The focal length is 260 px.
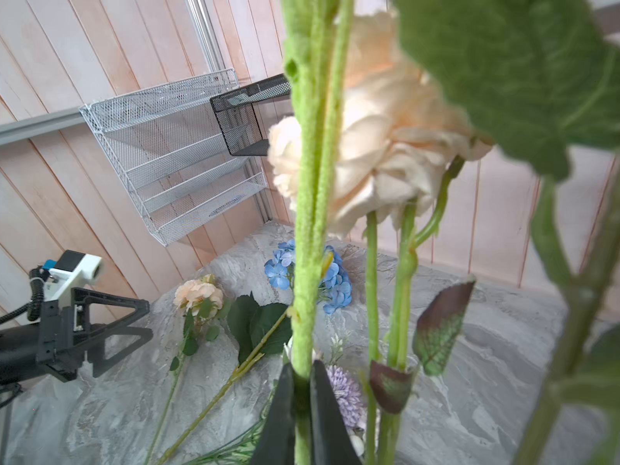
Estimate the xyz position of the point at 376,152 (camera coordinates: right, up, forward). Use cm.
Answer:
(1.7, 2.0, 7.0)

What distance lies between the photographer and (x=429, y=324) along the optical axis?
0.322ft

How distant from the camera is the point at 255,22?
1.938 ft

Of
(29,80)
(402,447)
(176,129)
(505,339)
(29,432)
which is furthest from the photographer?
(176,129)

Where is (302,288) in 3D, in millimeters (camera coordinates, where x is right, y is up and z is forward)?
(-2, -14, 71)

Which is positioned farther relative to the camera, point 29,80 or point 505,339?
point 29,80

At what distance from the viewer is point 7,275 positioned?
0.52m

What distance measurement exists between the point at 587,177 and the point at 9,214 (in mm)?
987

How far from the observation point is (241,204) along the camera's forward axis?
87.4cm

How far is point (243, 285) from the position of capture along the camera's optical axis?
24.89 inches

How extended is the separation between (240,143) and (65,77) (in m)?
0.37

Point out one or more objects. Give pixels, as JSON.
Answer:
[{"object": "fuzzy green stem", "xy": [310, 202]}]

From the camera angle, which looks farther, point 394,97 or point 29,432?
point 29,432

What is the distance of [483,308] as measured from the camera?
433 millimetres

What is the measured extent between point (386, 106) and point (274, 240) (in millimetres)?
718

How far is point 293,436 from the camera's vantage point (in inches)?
2.51

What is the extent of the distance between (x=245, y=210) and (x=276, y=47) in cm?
47.1

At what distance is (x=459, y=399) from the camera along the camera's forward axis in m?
0.34
